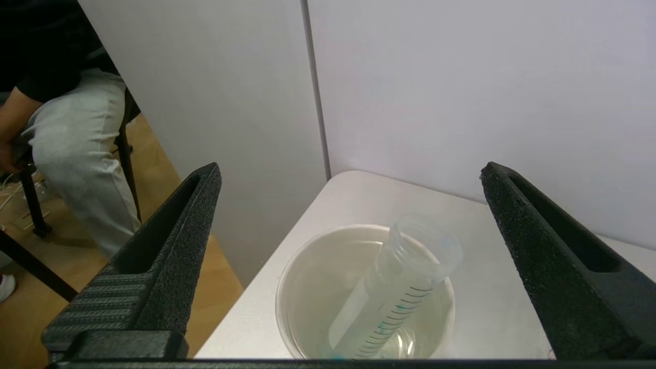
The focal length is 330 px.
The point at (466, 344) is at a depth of 22 cm.
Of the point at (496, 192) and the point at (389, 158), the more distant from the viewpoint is the point at (389, 158).
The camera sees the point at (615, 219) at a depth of 24 cm.
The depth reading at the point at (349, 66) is 28 cm.
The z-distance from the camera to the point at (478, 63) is 22 cm.
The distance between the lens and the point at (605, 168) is 22 cm.
